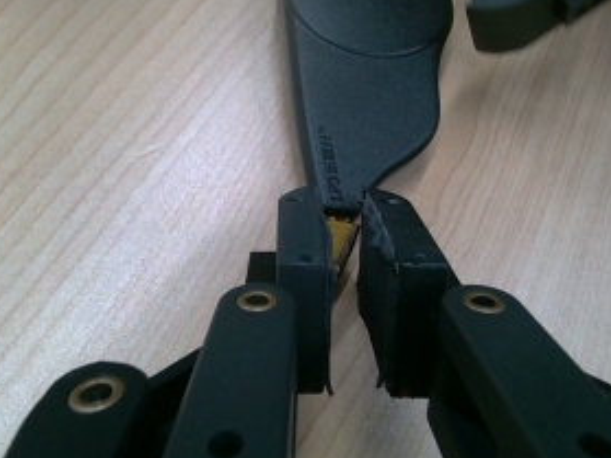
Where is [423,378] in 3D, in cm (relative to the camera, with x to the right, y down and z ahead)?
(1.9, 2.3, 7.6)

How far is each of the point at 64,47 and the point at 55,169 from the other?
3.7cm

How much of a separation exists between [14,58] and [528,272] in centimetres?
14.4

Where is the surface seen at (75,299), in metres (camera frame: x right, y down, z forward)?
(-0.049, 0.015, 0.101)

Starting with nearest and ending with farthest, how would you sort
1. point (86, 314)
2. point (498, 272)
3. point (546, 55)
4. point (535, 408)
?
1. point (535, 408)
2. point (86, 314)
3. point (498, 272)
4. point (546, 55)

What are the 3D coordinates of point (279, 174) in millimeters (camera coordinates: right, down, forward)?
(-7, -14, 120)

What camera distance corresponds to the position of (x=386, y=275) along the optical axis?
3.04 inches

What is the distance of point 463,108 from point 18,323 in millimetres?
126

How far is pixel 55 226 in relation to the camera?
0.106 metres

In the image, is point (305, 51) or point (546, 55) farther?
point (546, 55)

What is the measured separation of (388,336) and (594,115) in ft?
0.379

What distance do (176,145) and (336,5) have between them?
0.051m

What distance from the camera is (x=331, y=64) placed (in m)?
0.106

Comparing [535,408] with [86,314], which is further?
[86,314]

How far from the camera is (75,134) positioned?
0.115m

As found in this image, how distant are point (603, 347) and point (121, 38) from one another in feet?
0.486

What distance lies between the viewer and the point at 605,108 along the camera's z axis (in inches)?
5.86

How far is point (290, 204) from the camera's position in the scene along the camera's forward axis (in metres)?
0.091

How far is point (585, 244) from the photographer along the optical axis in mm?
129

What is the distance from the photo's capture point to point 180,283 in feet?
0.347

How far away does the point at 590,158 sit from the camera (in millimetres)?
140

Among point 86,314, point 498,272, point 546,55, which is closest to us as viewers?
point 86,314
